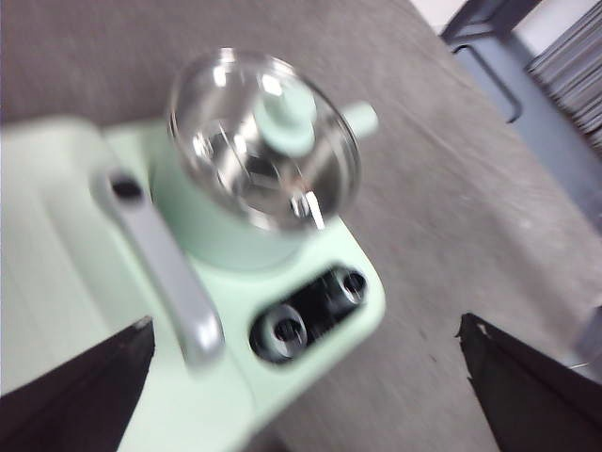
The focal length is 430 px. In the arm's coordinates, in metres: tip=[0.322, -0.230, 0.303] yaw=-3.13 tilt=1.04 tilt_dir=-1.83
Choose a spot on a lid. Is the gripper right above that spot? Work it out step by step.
Lid: pixel (264, 143)
Spot straight below the gripper: (186, 438)
Gap right in the picture ≈ 0.012 m
Gap up in the picture ≈ 0.183 m
Picture right, in the arm's axes = (cos(yaw), sin(yaw)) = (cos(-3.13), sin(-3.13)) = (-1.000, -0.012)
Picture up, in the arm's axes = (-sin(yaw), cos(yaw)) = (0.012, -1.000)
Move = gap right * picture right + gap up * picture up = 0.012 * (-1.000, -0.012) + 0.183 * (0.012, -1.000) = (-0.010, -0.183) m
Goal = tip + move = (0.322, -0.230) + (-0.010, -0.183) = (0.312, -0.413) m
Length of the move = sqrt((-0.010)^2 + (-0.183)^2) = 0.183 m
Lined up (within 0.02 m)? 0.183 >= 0.02, so no
